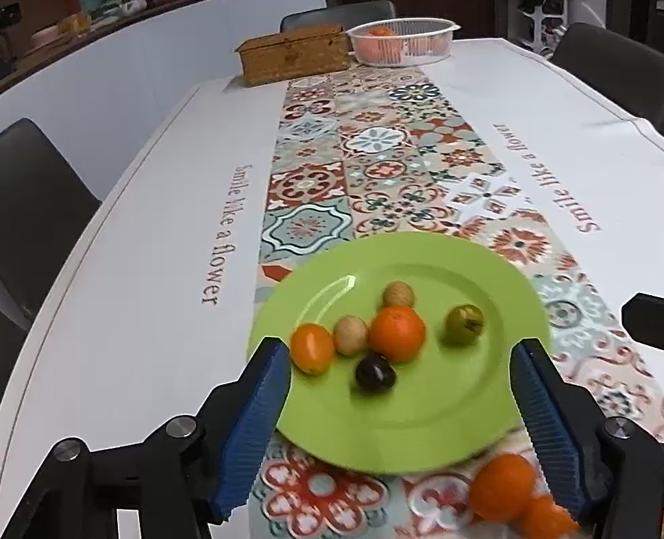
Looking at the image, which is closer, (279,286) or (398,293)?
(398,293)

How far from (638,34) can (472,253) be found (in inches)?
73.70

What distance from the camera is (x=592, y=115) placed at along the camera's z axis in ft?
1.783

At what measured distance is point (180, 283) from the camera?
0.416 m

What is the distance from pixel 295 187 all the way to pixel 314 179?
0.027 meters

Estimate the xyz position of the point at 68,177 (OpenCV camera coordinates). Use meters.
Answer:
(-0.721, -0.224, 0.955)

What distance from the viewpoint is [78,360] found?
35.8 cm

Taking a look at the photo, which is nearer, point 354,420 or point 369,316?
point 354,420

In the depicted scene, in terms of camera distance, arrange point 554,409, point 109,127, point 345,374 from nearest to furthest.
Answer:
point 554,409, point 345,374, point 109,127

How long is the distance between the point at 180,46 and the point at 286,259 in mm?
1733

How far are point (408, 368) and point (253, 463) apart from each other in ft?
0.685

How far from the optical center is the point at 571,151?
18.52 inches

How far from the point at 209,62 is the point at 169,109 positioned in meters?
0.307

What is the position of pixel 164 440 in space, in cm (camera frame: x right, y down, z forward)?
(-3.7, 3.6, 8.0)

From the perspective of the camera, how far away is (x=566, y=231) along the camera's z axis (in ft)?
1.189

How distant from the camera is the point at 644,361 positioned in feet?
0.793

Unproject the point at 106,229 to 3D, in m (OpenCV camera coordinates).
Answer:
(-0.324, -0.049, 0.538)

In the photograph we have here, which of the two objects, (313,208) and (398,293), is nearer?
(398,293)

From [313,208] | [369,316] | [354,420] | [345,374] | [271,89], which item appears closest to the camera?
[354,420]

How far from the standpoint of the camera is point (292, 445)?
26.5cm

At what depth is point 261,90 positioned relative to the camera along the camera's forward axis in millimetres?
883

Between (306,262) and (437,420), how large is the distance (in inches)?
7.04

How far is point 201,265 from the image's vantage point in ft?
1.418
